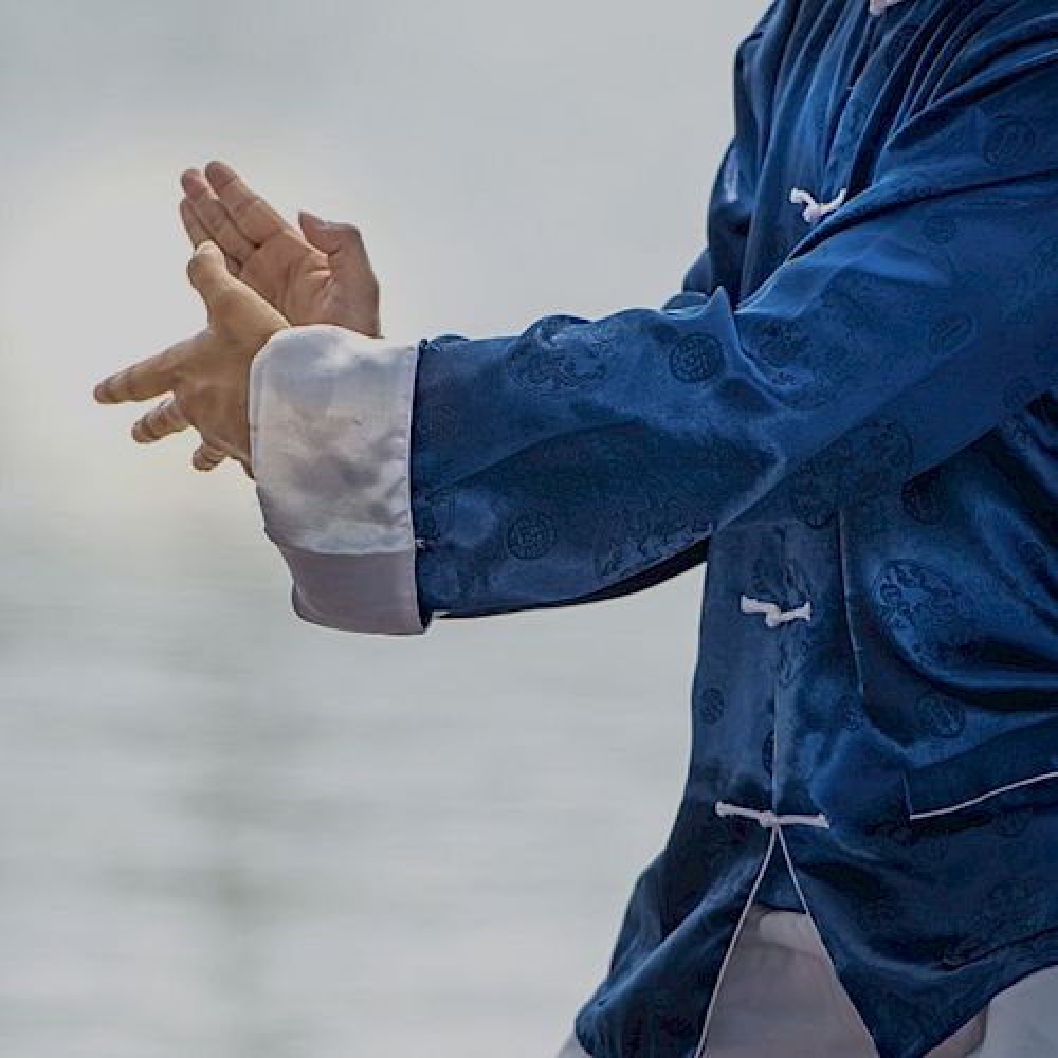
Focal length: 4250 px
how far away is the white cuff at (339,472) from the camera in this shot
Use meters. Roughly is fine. 2.3 meters
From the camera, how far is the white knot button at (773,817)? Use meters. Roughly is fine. 2.5 meters
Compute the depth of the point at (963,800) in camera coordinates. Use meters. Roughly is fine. 2.4 meters
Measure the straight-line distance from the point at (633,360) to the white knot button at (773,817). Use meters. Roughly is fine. 0.3 meters
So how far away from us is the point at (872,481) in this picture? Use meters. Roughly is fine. 2.3 meters
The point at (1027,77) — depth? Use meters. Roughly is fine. 2.3 meters
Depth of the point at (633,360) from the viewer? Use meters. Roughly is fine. 2.3 meters
